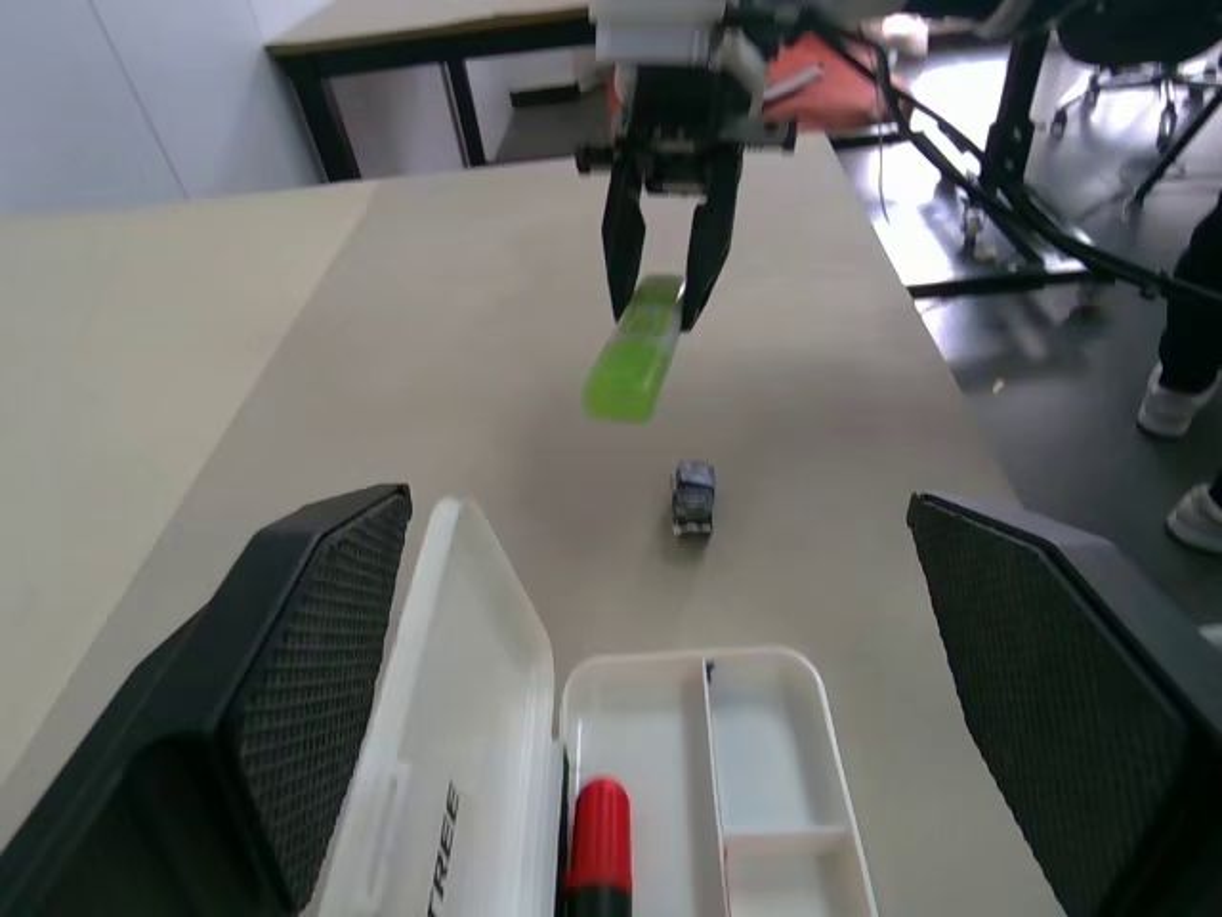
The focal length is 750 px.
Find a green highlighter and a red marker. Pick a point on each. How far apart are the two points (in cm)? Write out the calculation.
Green highlighter: pixel (625, 381), depth: about 27.3 cm
Red marker: pixel (600, 864), depth: about 18.7 cm
Gap across the image: about 13.1 cm
Depth gap = 27.3 - 18.7 = 8.6 cm
Distance = sqrt(gap across the image^2 + depth gap^2) = sqrt(13.1^2 + 8.6^2) = 15.7 cm
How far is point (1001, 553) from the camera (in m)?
0.08
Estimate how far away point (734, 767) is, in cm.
21.4
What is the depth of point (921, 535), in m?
0.10
